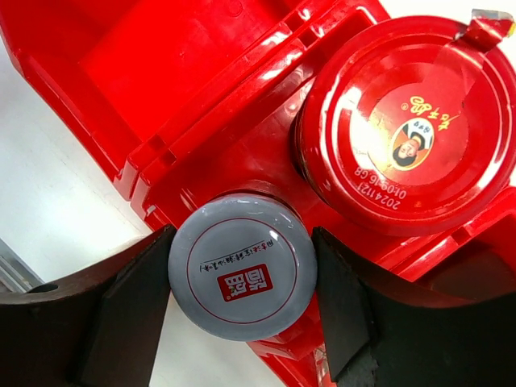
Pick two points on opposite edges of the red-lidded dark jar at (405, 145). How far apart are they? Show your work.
Physical size ~ 6.3 cm
Opposite edges: (405, 18), (405, 235)
Apparent size = 235 - 18 = 217 px
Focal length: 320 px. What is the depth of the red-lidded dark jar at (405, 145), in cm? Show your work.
Distance from the camera = focal length * physical size / apparent size = 320 * 6.3 / 217 = 9.3 cm
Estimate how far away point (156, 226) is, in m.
0.201
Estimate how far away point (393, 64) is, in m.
0.089
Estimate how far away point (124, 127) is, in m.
0.227
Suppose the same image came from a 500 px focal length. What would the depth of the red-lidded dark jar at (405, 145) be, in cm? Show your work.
Distance from the camera = focal length * physical size / apparent size = 500 * 6.3 / 217 = 14.5 cm
